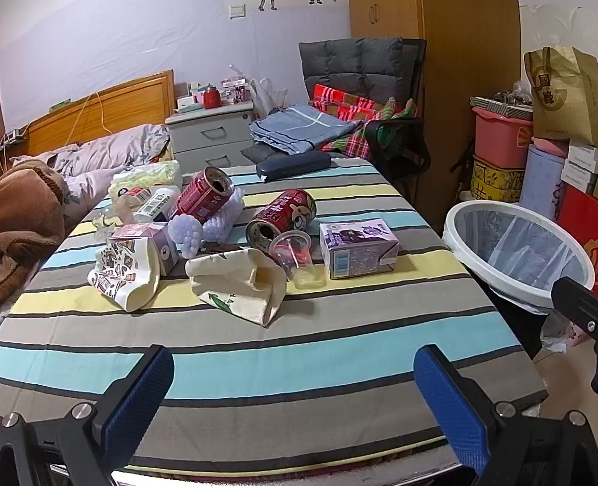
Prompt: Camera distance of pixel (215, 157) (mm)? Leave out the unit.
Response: 1242

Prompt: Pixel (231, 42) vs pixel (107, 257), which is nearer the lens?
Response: pixel (107, 257)

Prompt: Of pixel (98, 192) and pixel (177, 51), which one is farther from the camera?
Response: pixel (177, 51)

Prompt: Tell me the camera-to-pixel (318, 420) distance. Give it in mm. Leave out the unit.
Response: 161

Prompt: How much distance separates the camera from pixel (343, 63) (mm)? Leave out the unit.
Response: 862

